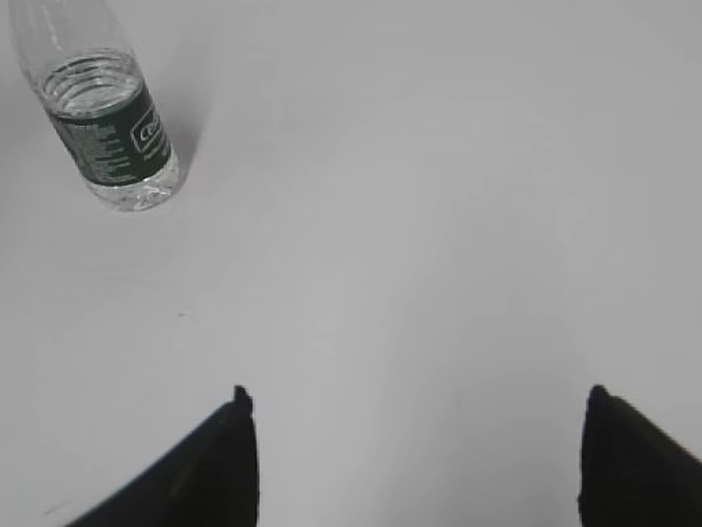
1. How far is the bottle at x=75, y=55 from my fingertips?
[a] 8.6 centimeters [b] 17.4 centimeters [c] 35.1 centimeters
[c]
